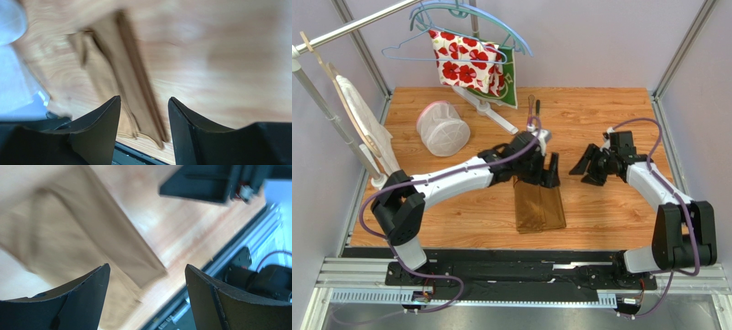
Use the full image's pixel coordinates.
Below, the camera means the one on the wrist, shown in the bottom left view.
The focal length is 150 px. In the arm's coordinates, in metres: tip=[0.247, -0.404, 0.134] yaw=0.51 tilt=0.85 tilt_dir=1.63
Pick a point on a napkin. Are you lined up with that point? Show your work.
Napkin: pixel (68, 233)
Where the gripper would land, going straight down: (115, 251)
Error right in the picture ≈ -0.073 m
Error up in the picture ≈ 0.032 m
Picture right, in the arm's axes = (cos(yaw), sin(yaw)) = (cos(0.51), sin(0.51)) = (0.873, 0.488)
Picture up, in the arm's axes = (-sin(yaw), cos(yaw)) = (-0.488, 0.873)
Move = error right × picture right + error up × picture up = -0.073 × (0.873, 0.488) + 0.032 × (-0.488, 0.873) = (-0.079, -0.008) m
New position = tip + move = (0.247, -0.404) + (-0.079, -0.008) = (0.168, -0.412) m
Distance to move = √((-0.079)² + (-0.008)²) = 0.079 m
Lined up (within 0.02 m)? 0.079 ≥ 0.02, so no
